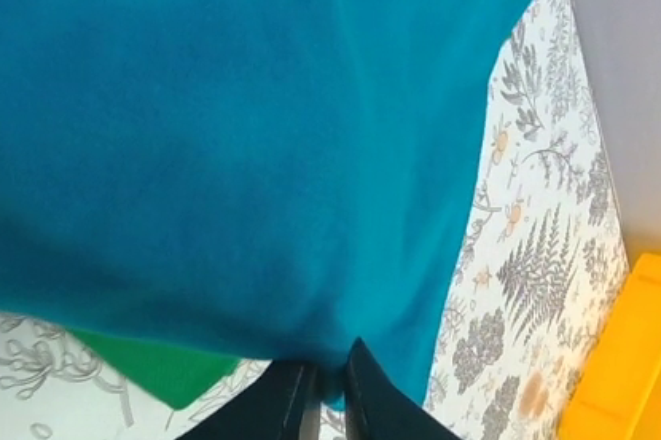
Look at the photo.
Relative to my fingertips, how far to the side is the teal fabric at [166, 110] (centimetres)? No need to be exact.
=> 3 cm left
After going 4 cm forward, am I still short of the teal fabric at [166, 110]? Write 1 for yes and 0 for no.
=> 0
